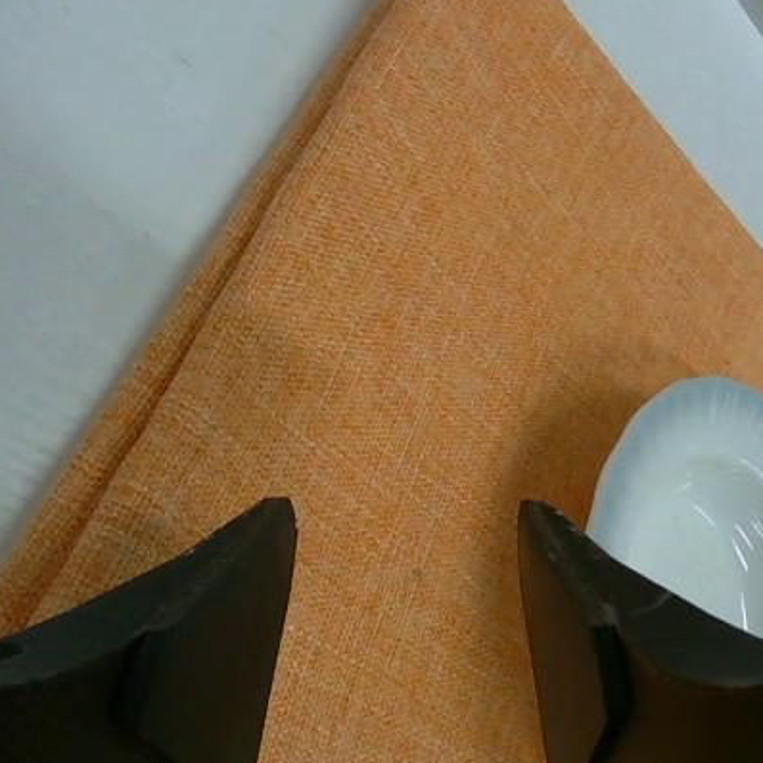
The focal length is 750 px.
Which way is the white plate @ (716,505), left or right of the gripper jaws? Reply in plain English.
Right.

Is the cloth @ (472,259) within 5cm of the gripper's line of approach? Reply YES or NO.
YES

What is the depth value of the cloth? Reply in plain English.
Estimated at 25.2cm.

